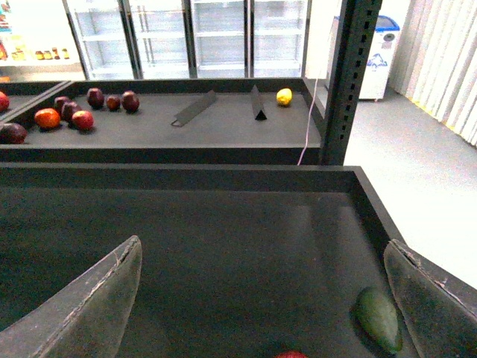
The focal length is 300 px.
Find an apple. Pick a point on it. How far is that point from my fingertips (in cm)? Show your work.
Where the fingertips would meet: at (261, 249), depth: about 10.0 cm
Apple: at (95, 96), depth: about 137.3 cm
Forward = object depth - fingertip depth = 137.3 - 10.0 = 127.3 cm
Right of the fingertips: about -67.6 cm
Down from the fingertips: about -42.3 cm
Distance = sqrt(forward^2 + right^2 + down^2) = sqrt(127.3^2 + (-67.6)^2 + (-42.3)^2) = 150.2 cm
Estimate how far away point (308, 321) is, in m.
0.498
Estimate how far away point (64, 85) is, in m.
1.488
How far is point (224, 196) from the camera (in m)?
0.799
